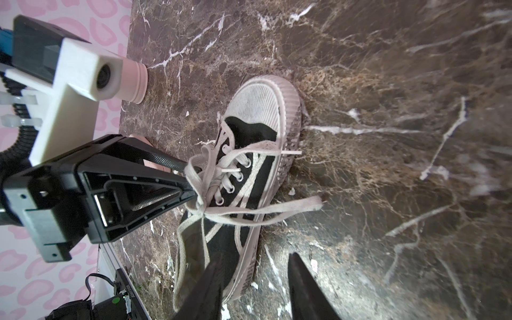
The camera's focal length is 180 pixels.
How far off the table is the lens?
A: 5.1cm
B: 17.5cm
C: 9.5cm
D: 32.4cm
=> B: 17.5cm
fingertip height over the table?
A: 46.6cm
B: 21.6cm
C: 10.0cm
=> C: 10.0cm
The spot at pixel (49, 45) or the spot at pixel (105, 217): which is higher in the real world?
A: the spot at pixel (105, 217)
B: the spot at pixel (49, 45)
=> B: the spot at pixel (49, 45)
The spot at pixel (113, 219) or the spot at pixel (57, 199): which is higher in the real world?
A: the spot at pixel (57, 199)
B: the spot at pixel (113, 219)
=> A: the spot at pixel (57, 199)
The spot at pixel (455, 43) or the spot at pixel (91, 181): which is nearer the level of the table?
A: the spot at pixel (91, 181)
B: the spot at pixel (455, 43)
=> B: the spot at pixel (455, 43)
